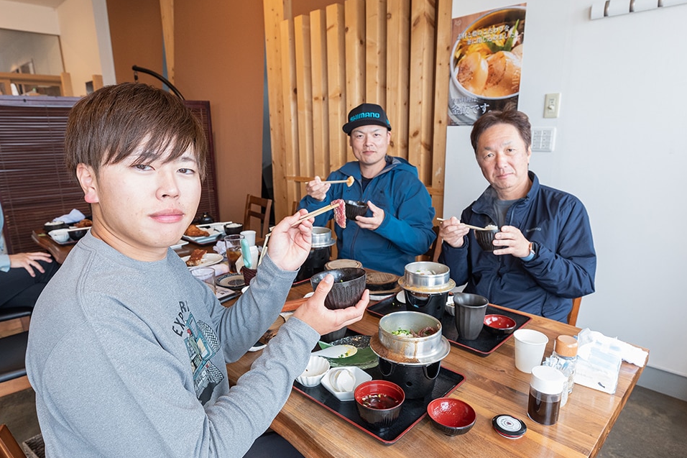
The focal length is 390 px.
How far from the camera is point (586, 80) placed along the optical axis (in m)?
2.25

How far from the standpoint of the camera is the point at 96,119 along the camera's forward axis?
740mm

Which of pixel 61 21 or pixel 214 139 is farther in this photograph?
pixel 61 21

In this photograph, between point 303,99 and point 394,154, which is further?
point 303,99

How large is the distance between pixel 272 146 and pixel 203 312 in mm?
3578

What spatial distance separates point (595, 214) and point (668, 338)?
2.59 feet

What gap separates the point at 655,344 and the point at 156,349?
2.67 m

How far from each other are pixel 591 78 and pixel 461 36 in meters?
0.88

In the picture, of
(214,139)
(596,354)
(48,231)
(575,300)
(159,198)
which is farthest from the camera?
(214,139)

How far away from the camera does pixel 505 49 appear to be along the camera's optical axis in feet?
8.19

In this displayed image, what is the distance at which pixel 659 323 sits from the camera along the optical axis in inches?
86.5

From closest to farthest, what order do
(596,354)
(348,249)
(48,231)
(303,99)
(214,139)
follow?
(596,354) < (348,249) < (48,231) < (303,99) < (214,139)

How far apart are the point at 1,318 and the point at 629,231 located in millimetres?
3460

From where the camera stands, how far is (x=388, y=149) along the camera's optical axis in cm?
325

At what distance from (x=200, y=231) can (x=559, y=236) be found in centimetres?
213

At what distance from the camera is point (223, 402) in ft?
2.49

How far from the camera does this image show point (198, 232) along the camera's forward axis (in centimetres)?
263

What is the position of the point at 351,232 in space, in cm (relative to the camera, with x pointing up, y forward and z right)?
(-2, 237, 5)

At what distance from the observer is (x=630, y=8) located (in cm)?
202

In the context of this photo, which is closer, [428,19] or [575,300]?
[575,300]

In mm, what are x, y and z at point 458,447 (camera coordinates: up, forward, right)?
(-450, 798, 236)

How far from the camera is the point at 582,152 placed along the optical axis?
2326 mm

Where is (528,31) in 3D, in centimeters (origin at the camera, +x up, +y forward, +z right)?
(122, 239, 114)
